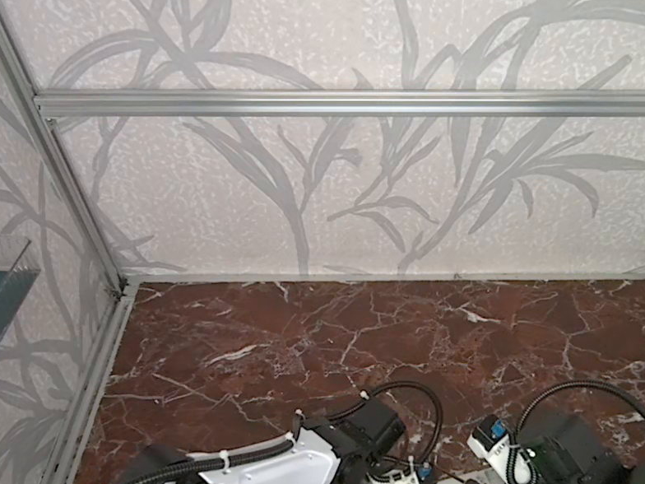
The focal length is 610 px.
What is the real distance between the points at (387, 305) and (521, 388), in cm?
31.2
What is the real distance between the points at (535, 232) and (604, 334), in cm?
24.1
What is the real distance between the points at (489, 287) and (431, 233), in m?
0.16
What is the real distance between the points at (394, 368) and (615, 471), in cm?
55.4
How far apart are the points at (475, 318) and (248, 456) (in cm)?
70.8
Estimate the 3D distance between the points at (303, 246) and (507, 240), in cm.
41.6
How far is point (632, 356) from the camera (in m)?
1.13
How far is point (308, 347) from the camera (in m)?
1.14
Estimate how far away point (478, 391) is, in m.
1.08
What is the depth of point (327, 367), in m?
1.11
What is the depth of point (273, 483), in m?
0.57
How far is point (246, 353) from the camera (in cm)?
113.2
